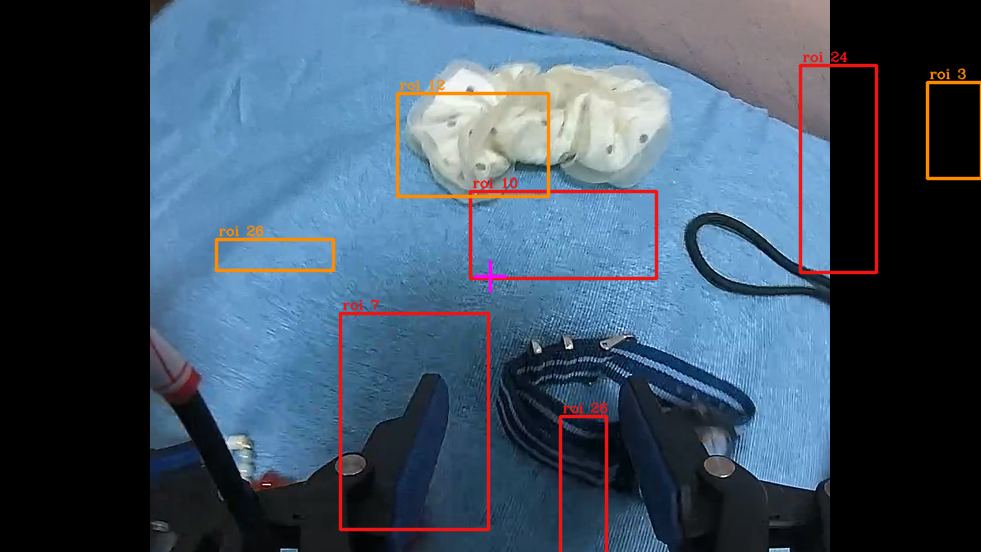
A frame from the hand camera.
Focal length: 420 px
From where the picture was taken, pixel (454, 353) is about 154 millimeters away.
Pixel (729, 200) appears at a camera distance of 194 millimeters.
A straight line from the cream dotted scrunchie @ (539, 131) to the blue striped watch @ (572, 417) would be 126 millimeters long.
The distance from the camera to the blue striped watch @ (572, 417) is 121 millimeters.
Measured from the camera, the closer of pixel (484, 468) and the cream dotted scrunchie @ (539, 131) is pixel (484, 468).
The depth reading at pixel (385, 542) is 63 millimeters.
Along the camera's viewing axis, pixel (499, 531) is 117 millimeters out.
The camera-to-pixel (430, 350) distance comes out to 156 millimeters.
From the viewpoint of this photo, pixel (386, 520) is 66 millimeters away.
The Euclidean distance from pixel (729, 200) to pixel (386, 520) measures 212 millimeters.
